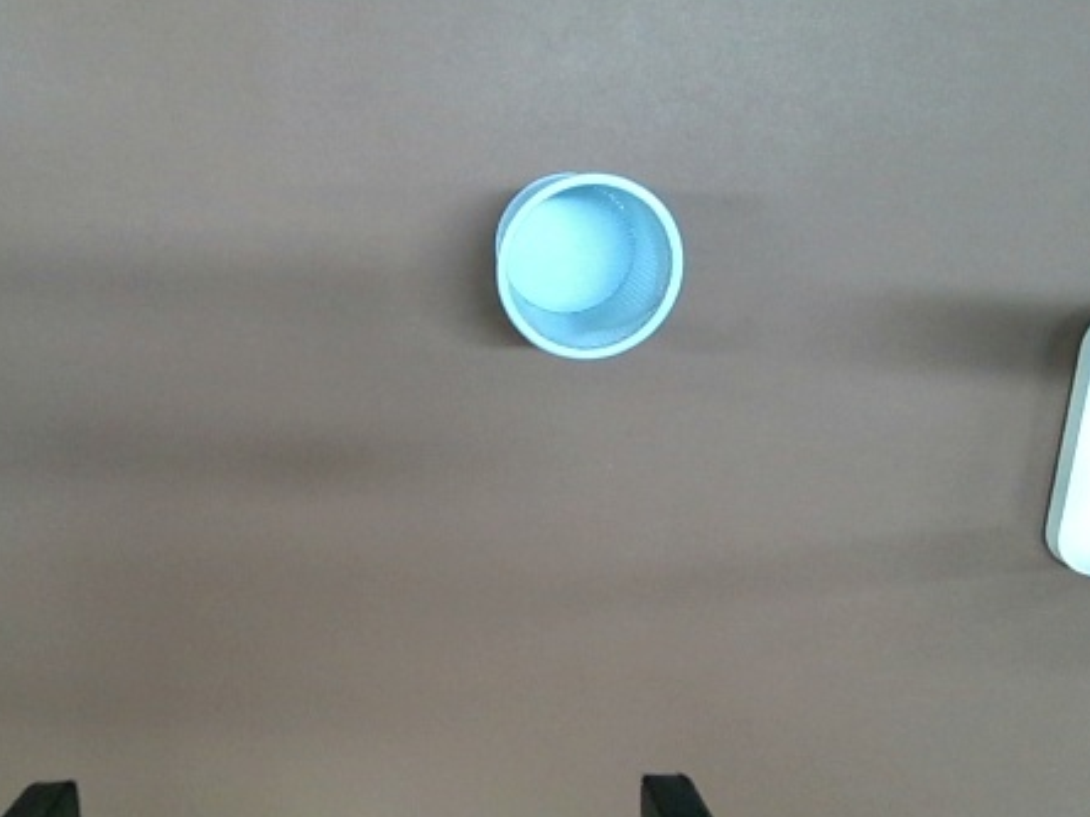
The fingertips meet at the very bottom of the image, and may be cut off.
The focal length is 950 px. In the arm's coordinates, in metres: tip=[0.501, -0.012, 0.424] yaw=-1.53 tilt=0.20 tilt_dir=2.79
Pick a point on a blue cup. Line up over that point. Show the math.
Blue cup: pixel (592, 263)
Spot straight below the gripper: (455, 338)
Gap right in the picture ≈ 0.079 m
Gap up in the picture ≈ 0.045 m
Picture right, in the arm's axes = (cos(yaw), sin(yaw)) = (cos(-1.53), sin(-1.53)) = (0.041, -0.999)
Picture up, in the arm's axes = (-sin(yaw), cos(yaw)) = (0.999, 0.041)
Move = gap right × picture right + gap up × picture up = 0.079 × (0.041, -0.999) + 0.045 × (0.999, 0.041) = (0.048, -0.077) m
Target = tip + move = (0.501, -0.012) + (0.048, -0.077) = (0.549, -0.089) m
Length of the move = √(0.048² + (-0.077)²) = 0.091 m
Lined up to begin with (within 0.02 m)? 0.091 ≥ 0.02, so no
